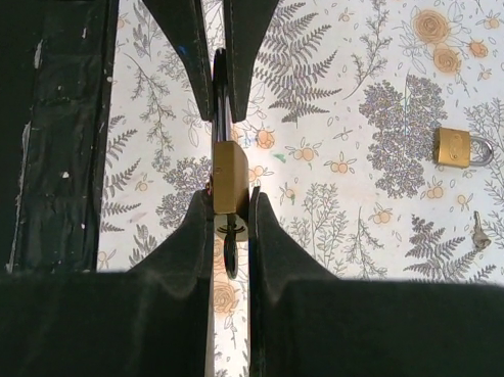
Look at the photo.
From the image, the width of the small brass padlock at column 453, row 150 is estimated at 4 centimeters.
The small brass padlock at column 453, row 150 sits 39 centimeters from the camera.
